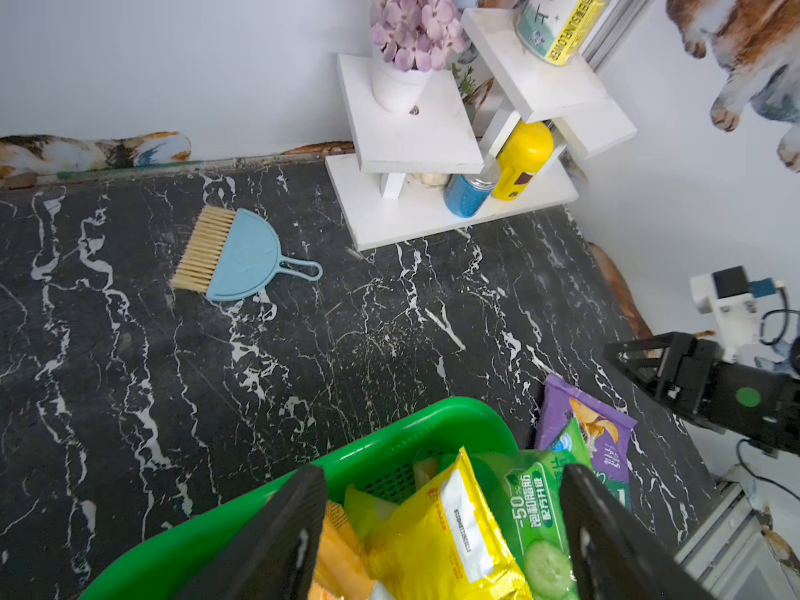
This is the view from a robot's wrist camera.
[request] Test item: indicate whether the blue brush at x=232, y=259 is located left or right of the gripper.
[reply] left
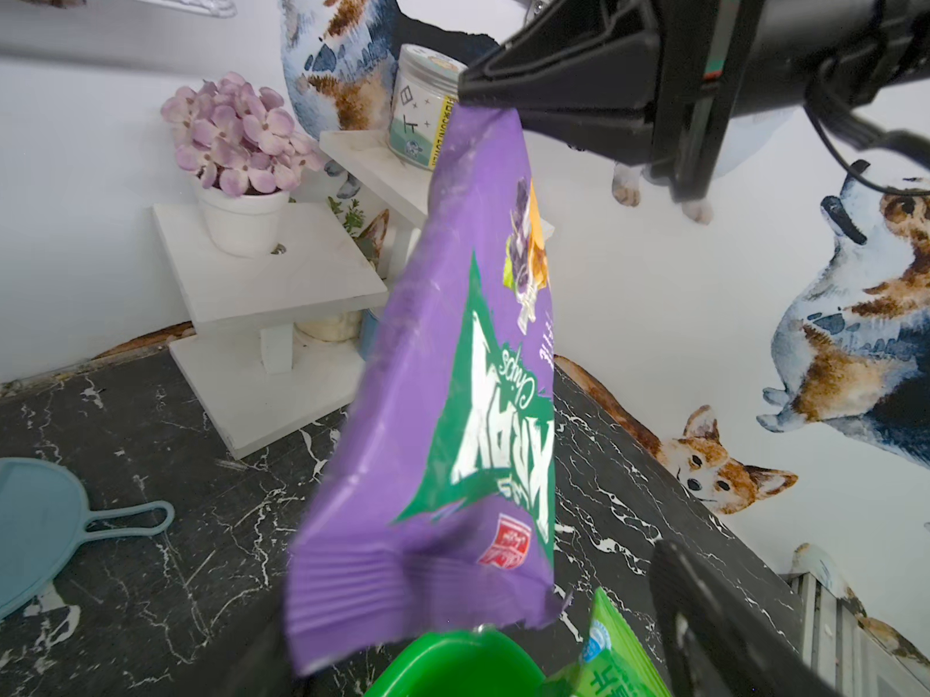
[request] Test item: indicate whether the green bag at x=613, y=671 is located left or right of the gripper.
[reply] right
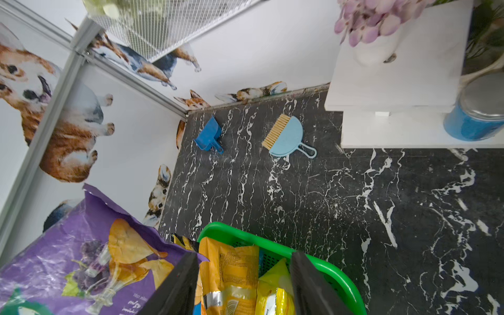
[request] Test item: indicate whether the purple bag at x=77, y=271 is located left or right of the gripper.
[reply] left
